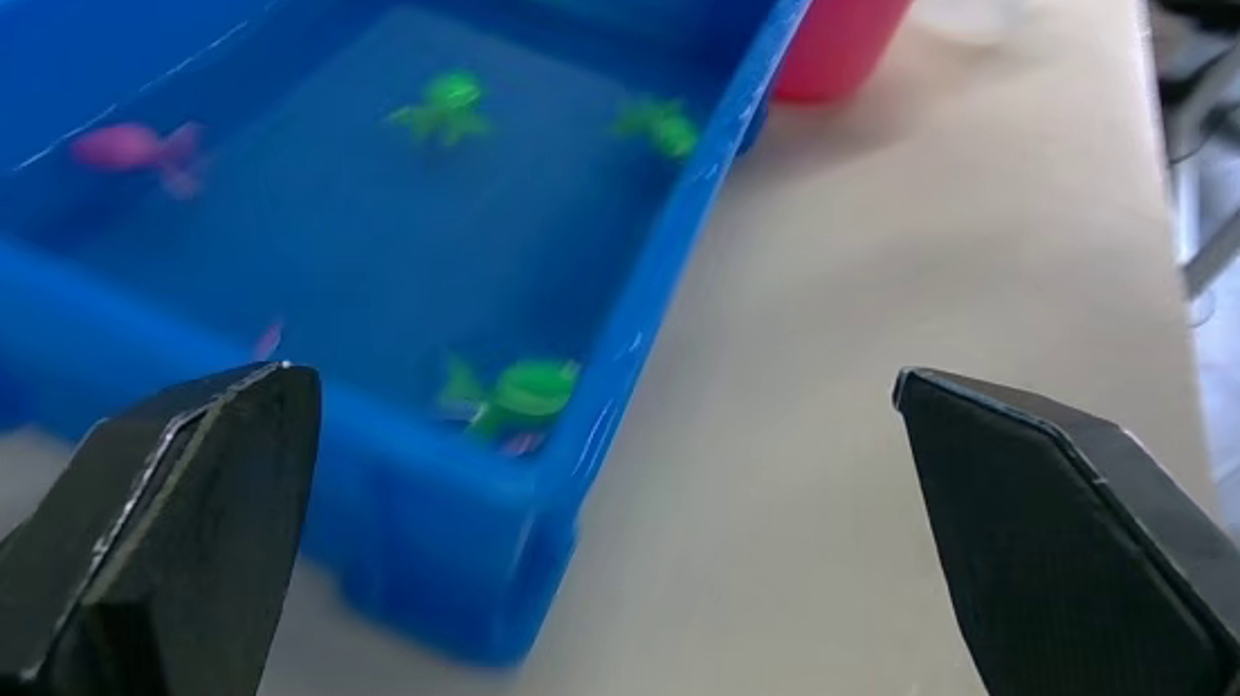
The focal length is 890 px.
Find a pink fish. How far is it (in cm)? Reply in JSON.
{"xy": [126, 147], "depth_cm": 25.5}
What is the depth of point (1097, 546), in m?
0.067
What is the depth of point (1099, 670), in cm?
6.7
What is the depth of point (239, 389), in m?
0.080
